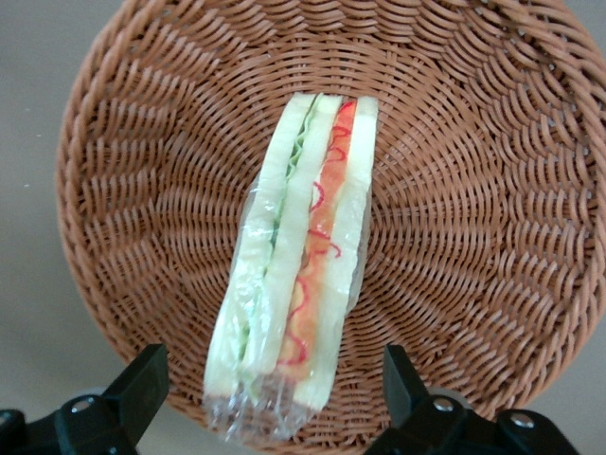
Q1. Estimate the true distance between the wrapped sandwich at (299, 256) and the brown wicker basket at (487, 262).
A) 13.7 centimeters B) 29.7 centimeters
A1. A)

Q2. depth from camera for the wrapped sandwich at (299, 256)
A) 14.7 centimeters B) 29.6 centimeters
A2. A)

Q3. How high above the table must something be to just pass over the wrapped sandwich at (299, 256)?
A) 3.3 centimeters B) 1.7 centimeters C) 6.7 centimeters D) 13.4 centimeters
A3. D)

